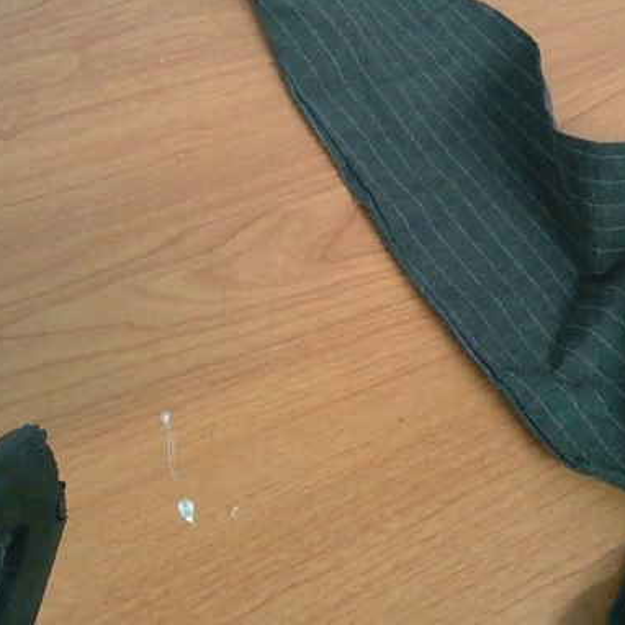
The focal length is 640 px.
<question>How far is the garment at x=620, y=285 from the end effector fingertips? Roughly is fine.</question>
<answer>It's 9in.</answer>
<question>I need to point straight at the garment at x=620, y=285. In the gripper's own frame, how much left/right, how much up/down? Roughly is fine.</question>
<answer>Move the gripper 5in to the right and 3in down.</answer>
